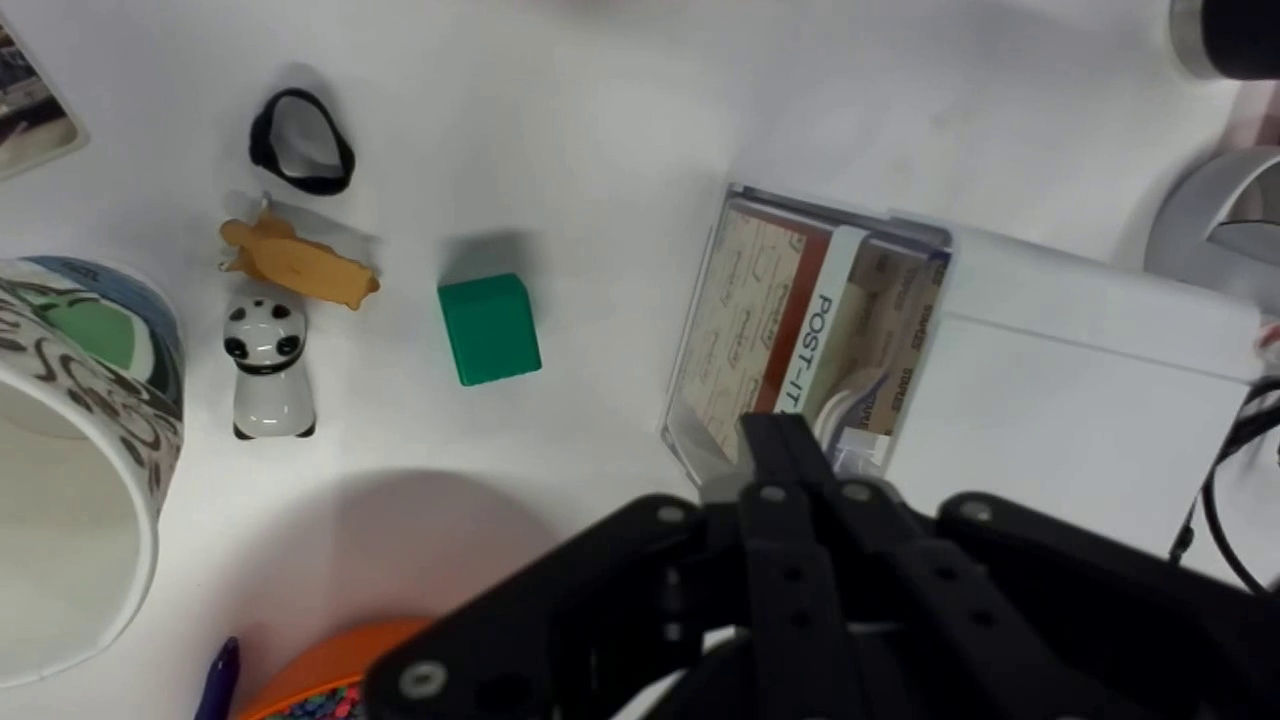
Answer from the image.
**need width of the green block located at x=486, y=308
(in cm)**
3 centimeters

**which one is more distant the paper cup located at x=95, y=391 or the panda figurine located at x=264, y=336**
the panda figurine

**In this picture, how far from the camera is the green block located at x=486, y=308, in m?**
0.25 meters

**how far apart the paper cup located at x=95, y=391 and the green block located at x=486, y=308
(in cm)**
11 centimeters

